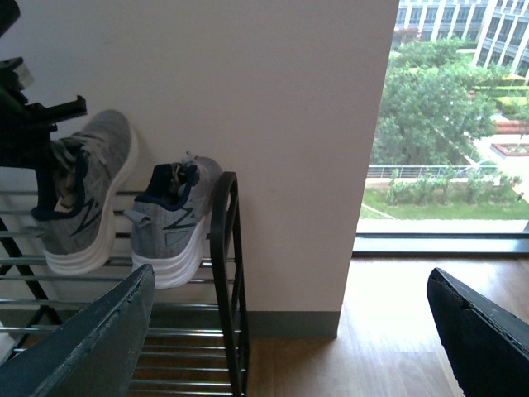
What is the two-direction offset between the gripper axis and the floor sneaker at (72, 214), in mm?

left 231 mm, down 132 mm

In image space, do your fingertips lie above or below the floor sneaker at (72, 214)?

below

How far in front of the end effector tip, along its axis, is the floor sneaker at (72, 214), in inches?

9.6 in

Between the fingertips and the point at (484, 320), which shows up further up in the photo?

the fingertips

